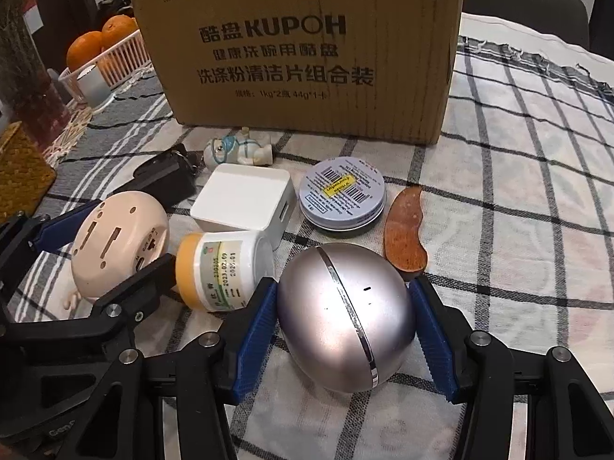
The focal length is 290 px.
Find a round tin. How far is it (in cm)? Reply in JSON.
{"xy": [344, 190], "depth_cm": 16.1}
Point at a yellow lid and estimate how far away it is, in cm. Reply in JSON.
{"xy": [188, 272], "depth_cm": 11.5}
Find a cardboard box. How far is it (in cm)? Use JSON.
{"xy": [311, 49], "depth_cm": 15.7}
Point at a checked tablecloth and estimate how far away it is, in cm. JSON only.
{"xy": [551, 214], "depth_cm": 16.2}
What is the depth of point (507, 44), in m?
0.326
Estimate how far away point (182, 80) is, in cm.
19.4
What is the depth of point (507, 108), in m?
0.235
